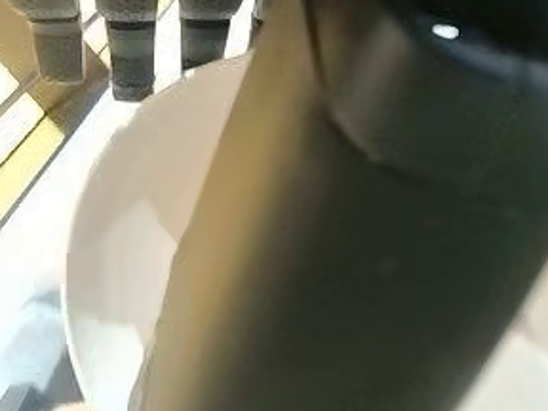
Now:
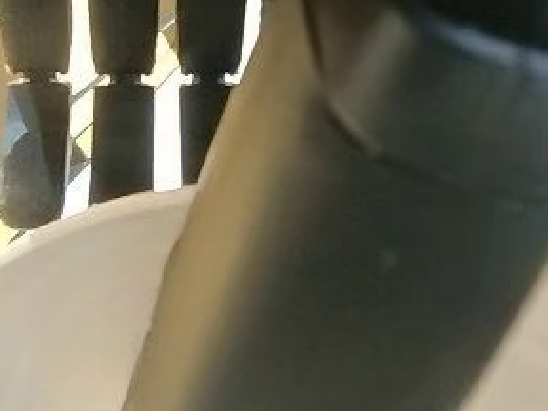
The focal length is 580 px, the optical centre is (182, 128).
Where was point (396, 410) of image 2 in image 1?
on the gripper
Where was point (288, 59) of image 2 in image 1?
on the gripper
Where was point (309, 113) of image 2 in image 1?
on the gripper
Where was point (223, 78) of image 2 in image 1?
out of view
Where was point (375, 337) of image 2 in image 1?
on the gripper
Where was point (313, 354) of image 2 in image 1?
on the gripper
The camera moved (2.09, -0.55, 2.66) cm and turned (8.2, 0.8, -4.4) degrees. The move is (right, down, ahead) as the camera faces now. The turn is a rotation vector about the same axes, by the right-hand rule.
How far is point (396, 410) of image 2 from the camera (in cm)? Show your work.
In image 1: it moves with the camera, so can't triangulate
Depth: about 6.4 cm
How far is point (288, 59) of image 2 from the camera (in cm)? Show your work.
In image 1: it moves with the camera, so can't triangulate
Depth: about 5.7 cm
